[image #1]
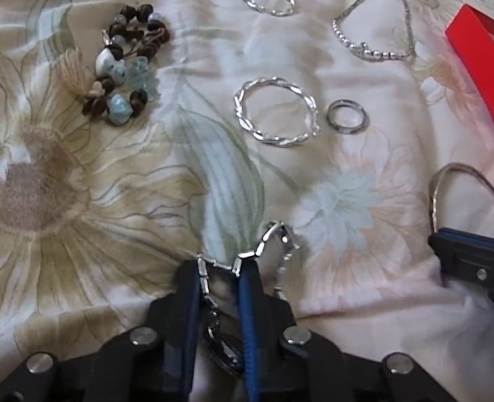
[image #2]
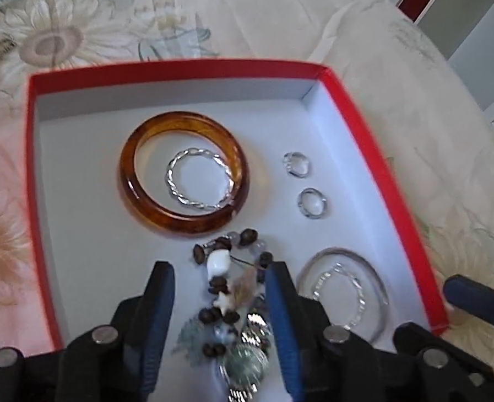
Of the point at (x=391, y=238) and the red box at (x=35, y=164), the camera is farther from the point at (x=391, y=238).
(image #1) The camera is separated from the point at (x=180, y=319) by 8.6cm.
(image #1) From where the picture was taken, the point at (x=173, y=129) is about 13.2cm away.
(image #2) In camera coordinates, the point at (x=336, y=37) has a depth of 32.0cm.
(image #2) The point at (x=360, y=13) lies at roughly 39.0cm from the camera.
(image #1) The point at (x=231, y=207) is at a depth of 12.2cm.
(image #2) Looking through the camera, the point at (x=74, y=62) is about 19.8cm away.
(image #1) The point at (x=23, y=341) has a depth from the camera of 7.7cm.
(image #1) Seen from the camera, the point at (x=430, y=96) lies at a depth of 19.0cm.
